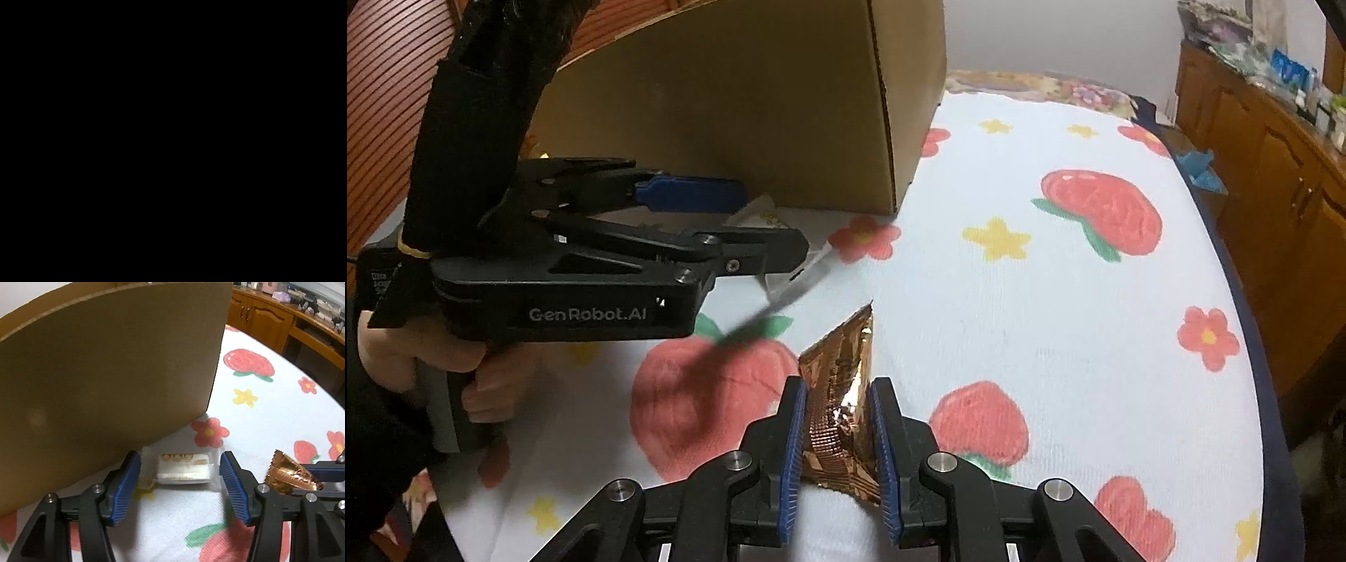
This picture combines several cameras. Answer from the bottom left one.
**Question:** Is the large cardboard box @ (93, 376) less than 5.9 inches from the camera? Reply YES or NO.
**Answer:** YES.

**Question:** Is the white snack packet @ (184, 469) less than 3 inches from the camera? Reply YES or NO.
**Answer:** NO.

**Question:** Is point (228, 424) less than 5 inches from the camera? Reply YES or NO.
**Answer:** NO.

